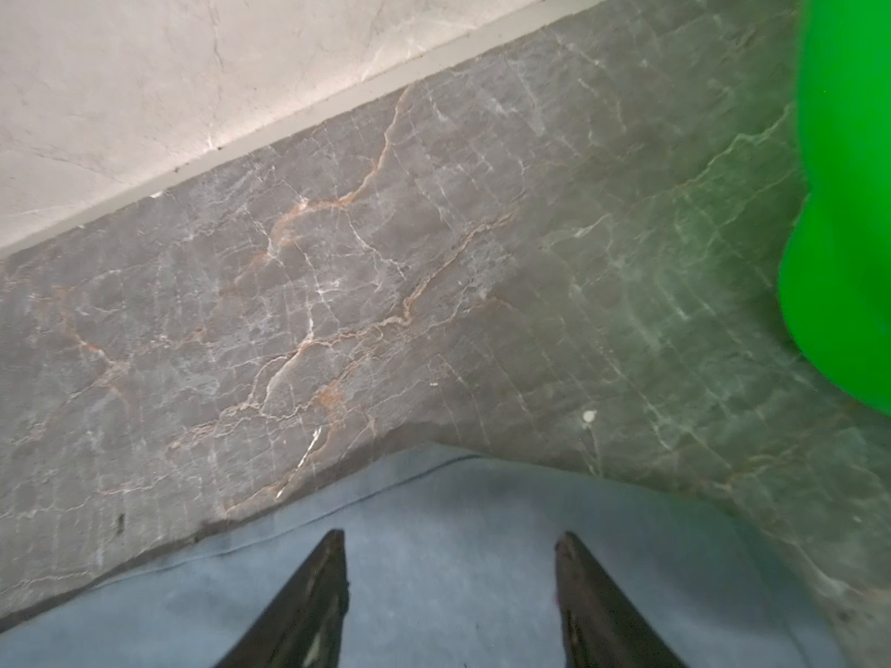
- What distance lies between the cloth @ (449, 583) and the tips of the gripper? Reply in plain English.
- Distance from the claw tips to the cloth @ (449, 583) is estimated at 1.9 inches.
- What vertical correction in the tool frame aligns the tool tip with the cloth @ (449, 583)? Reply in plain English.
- For the arm to point straight at the cloth @ (449, 583), its up/down shift in the gripper frame is 1.8 inches down.
